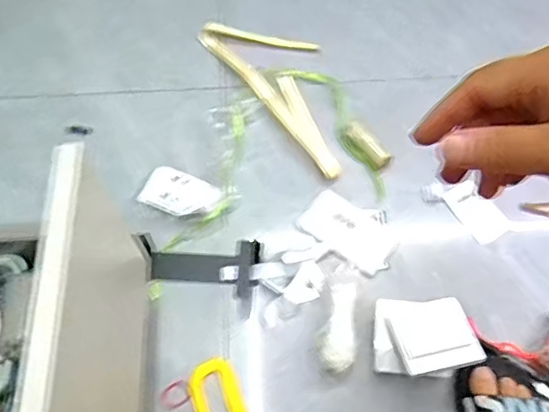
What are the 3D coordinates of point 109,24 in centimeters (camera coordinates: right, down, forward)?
(-33.0, -36.2, 106.7)

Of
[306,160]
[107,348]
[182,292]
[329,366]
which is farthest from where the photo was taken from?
[306,160]

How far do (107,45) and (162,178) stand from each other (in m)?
0.37

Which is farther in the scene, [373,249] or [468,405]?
[373,249]

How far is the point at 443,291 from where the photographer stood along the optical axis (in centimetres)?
76.3

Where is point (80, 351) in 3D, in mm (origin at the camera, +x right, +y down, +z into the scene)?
(-211, 158, 581)

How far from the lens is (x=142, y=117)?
88.1 cm

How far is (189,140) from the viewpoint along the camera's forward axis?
2.824ft

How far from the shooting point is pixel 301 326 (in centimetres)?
71.1

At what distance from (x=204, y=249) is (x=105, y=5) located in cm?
61.9

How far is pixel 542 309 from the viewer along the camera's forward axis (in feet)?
2.48

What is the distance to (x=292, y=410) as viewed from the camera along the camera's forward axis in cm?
67.0

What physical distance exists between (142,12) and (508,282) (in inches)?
33.02

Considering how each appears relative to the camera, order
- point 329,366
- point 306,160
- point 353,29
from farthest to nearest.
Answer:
point 353,29 → point 306,160 → point 329,366

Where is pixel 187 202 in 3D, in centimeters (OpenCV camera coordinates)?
(-12.9, -0.6, 78.8)

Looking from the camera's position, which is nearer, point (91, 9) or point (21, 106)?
point (21, 106)

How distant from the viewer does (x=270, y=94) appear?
895mm

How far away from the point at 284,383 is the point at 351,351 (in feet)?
0.31

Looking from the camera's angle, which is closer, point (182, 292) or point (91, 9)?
point (182, 292)

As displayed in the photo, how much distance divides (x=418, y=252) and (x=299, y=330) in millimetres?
213

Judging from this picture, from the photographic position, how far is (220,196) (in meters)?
0.78

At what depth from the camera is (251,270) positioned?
738mm

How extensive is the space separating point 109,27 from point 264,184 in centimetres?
50.5
